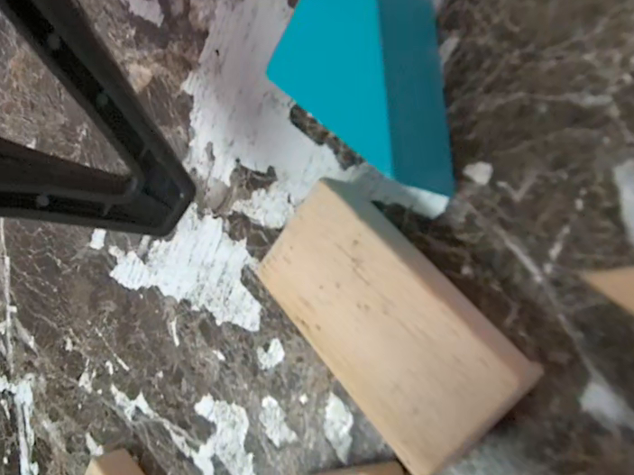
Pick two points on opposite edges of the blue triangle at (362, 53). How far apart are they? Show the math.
Real size ~ 3.7 cm
Edge pixels: (268, 63), (439, 45)
Apparent size = sqrt((439 - 268)**2 + (63 - 45)**2) = 172 px
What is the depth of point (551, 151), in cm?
12.2
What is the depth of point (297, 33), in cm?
12.8
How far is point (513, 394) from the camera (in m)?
0.112
